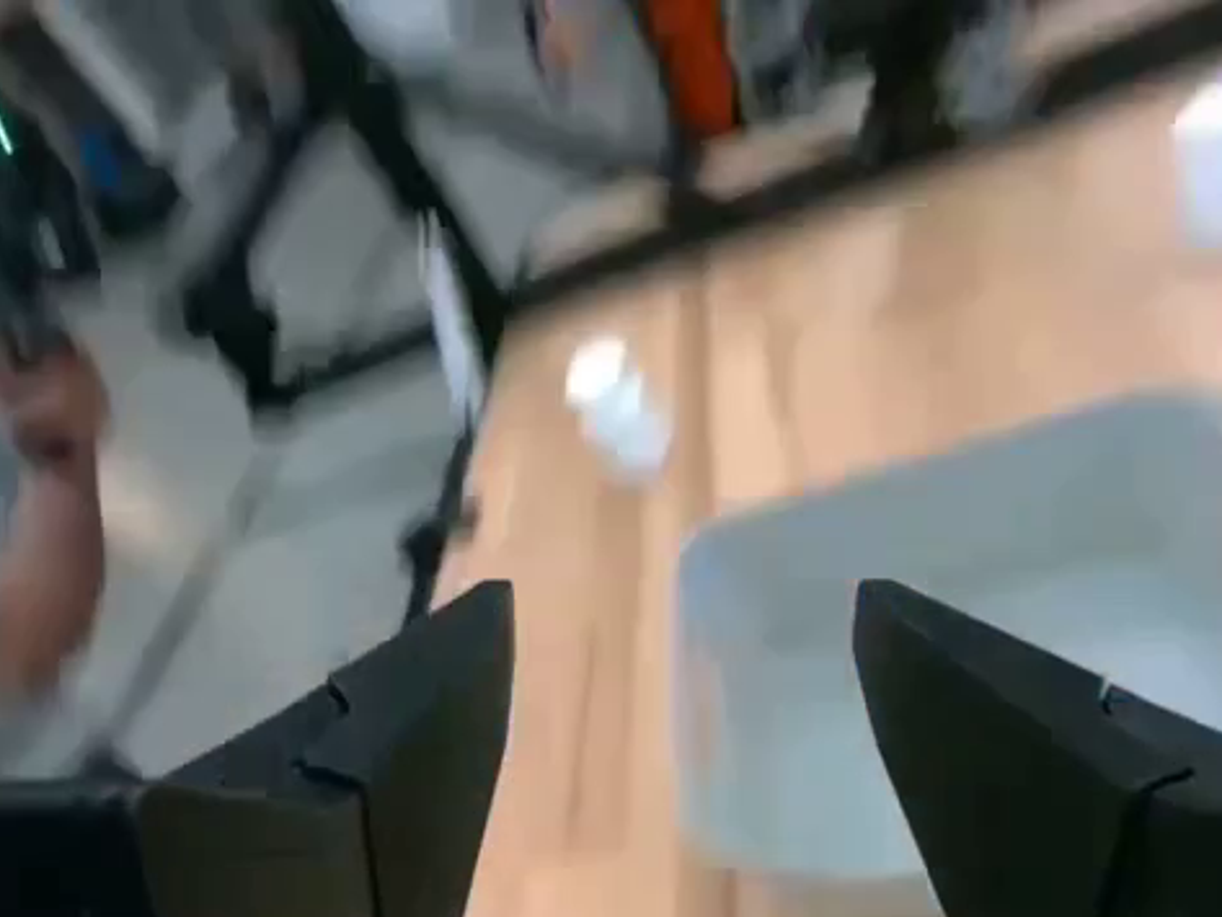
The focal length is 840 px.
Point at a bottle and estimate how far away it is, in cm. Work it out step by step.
Location: (623, 422)
Edge pixels: (581, 431), (647, 394)
Apparent size = √((647 − 581)² + (431 − 394)²) = 76 px
Real size ≈ 4.4 cm
Depth = focal length × real size ÷ apparent size = 840 × 4.4 ÷ 76 = 48.6 cm
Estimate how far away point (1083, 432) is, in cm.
30.4
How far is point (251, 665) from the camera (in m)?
1.698
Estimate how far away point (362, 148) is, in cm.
63.3
